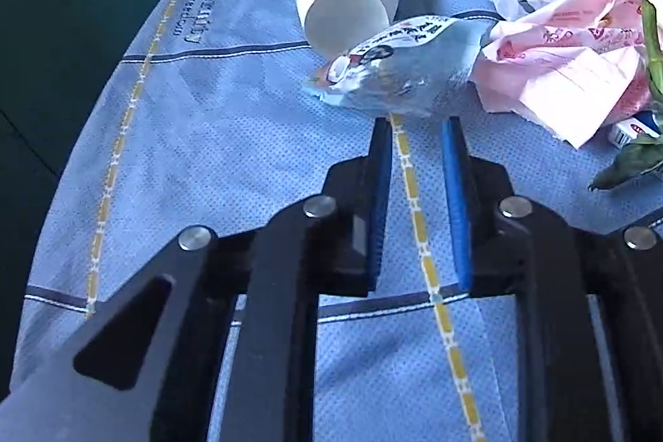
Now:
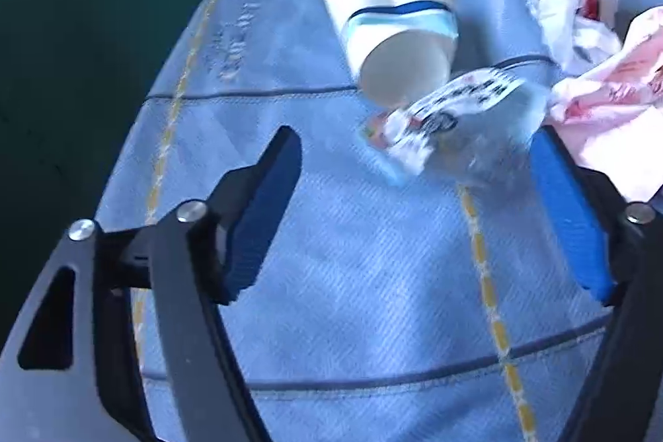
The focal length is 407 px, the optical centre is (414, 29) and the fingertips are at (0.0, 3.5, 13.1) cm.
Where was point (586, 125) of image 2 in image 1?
[522, 66]
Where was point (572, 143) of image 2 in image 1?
[510, 86]
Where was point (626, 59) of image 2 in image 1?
[566, 7]
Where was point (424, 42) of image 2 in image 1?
out of view
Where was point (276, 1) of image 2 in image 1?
out of view
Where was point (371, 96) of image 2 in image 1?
[320, 48]
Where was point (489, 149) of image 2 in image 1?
[426, 87]
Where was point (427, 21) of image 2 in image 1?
out of view
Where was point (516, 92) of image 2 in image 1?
[450, 30]
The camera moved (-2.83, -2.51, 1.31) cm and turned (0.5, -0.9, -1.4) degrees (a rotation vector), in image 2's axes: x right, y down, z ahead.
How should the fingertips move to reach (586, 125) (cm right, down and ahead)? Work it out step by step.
In image 1: (522, 66)
Lens distortion: too large to triangulate
Depth by eye ≈ 17.7 cm
Right of the camera ≈ 8.2 cm
Down from the camera ≈ 4.6 cm
From the fingertips = (right, down, depth) - fingertips = (8.2, 4.6, 17.7) - (0.0, 3.5, 13.1) = (8.2, 1.1, 4.6) cm
Would closing now pinch that exact spot? no
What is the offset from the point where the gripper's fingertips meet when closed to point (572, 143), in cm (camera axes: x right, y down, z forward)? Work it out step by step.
In image 1: (510, 86)
Lens distortion: too large to triangulate
Depth by eye ≈ 18.1 cm
Right of the camera ≈ 7.7 cm
Down from the camera ≈ 5.5 cm
From the fingertips = (right, down, depth) - fingertips = (7.7, 5.5, 18.1) - (0.0, 3.5, 13.1) = (7.7, 2.0, 5.0) cm
Would closing now pinch that exact spot? no
